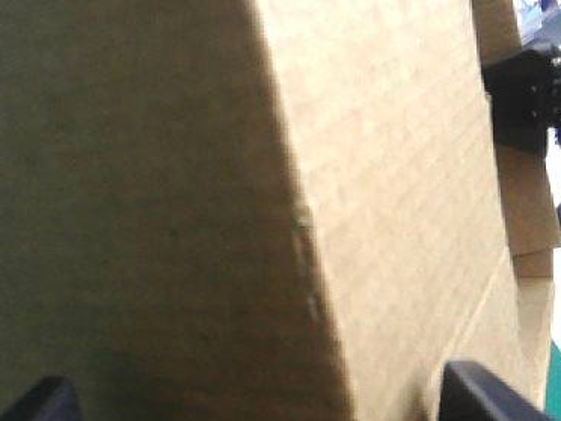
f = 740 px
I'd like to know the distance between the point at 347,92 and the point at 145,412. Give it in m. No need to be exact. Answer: About 0.06 metres.
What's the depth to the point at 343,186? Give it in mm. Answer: Somewhere near 105 millimetres.
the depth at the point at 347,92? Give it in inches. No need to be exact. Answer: 4 inches from the camera.
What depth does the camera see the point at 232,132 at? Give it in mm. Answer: I'd estimate 94 millimetres.
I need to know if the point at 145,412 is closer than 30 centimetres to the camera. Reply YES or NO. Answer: YES
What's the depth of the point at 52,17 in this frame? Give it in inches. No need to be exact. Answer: Roughly 4 inches from the viewpoint.
